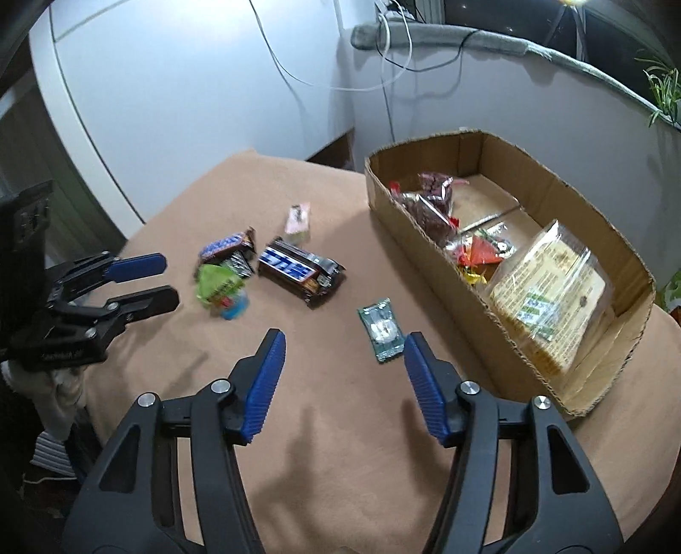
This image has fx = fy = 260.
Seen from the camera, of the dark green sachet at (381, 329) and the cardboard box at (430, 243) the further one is the dark green sachet.
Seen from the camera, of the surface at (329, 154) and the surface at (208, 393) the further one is the surface at (329, 154).
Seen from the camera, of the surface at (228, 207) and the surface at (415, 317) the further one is the surface at (228, 207).
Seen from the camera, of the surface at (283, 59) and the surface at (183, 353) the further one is the surface at (283, 59).
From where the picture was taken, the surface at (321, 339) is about 19.3 cm away.
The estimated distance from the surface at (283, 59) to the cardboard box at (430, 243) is 53.6 cm.
